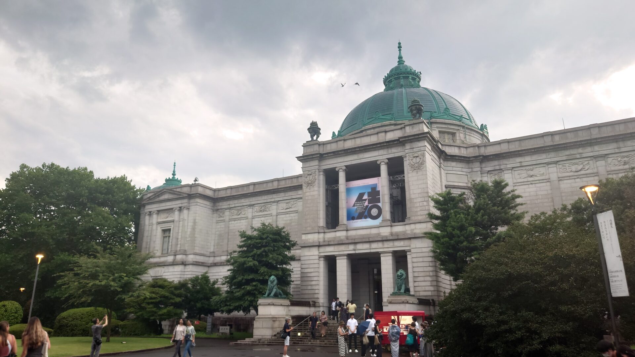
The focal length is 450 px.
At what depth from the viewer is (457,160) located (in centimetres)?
3997

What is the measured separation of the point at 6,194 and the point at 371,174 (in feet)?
113

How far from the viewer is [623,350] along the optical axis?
8305 millimetres

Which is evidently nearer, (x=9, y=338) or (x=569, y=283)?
(x=9, y=338)

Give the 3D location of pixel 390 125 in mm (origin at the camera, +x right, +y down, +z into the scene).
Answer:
(8062, -5842, 49188)

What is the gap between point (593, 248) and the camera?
15.5 m

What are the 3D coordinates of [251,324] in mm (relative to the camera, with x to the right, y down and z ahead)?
(-5963, 13292, 40594)

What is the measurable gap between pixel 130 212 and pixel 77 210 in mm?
7176

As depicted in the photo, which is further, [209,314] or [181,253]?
[181,253]

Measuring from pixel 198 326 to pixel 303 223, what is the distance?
1238 cm

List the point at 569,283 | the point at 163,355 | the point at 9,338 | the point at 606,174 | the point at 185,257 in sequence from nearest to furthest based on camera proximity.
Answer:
the point at 9,338 < the point at 569,283 < the point at 163,355 < the point at 606,174 < the point at 185,257

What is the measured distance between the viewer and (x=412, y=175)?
34.7 meters

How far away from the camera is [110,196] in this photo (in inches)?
1870

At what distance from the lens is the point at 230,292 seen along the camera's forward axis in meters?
35.1

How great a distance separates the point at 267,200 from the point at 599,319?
36524 millimetres

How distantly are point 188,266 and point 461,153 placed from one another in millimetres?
29134

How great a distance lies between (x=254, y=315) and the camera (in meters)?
41.0

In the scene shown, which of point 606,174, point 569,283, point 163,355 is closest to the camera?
point 569,283

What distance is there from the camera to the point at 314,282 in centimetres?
3566

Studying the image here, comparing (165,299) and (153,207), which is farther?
(153,207)

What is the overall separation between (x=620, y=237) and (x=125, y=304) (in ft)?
106

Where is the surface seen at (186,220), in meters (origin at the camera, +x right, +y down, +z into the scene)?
(-14.07, 4.57, 48.06)

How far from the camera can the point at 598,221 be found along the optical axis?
42.1ft
